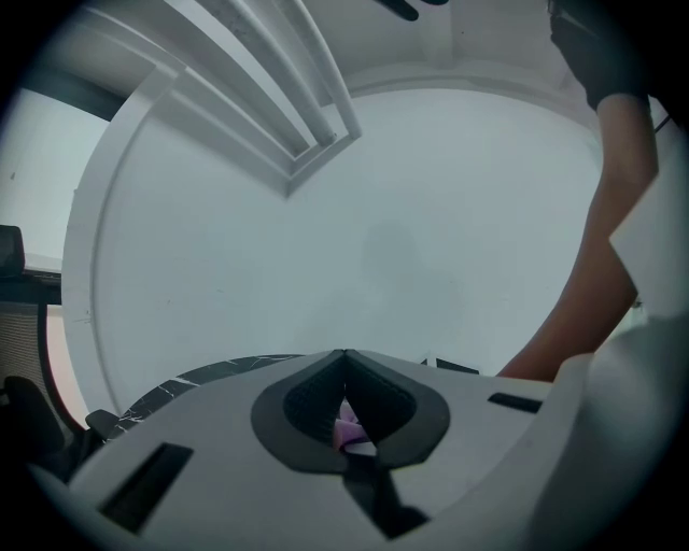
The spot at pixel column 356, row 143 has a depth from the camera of 90.3 cm.
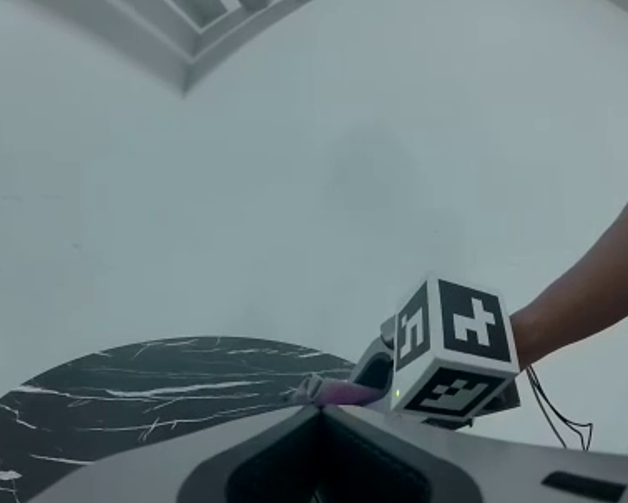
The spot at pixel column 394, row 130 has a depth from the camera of 78.8 cm.
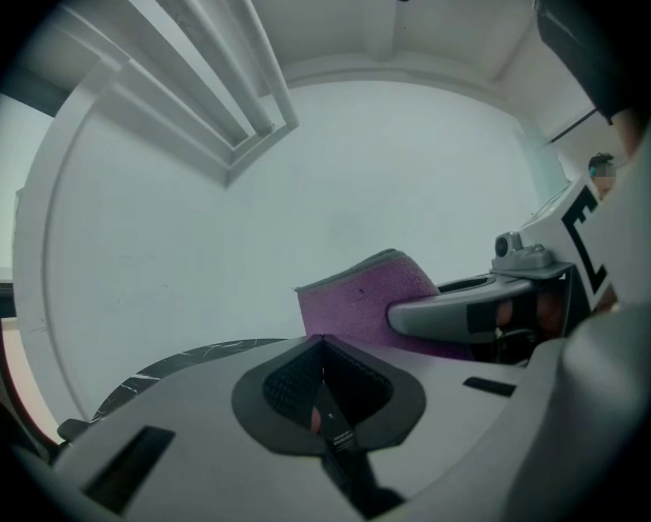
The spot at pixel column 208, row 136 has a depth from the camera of 72.5 cm.
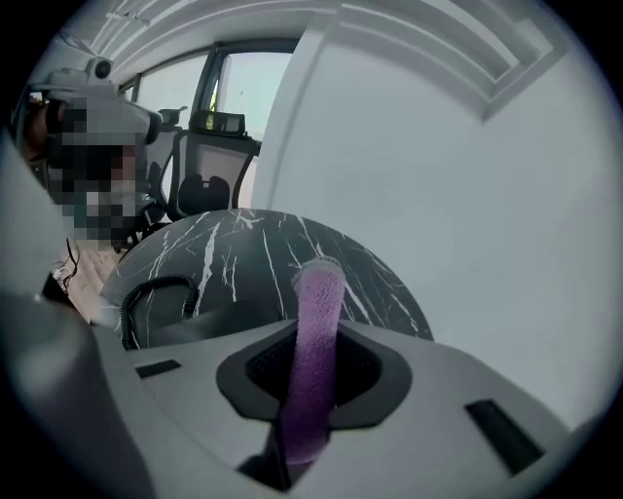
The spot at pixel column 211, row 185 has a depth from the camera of 74.5 cm.
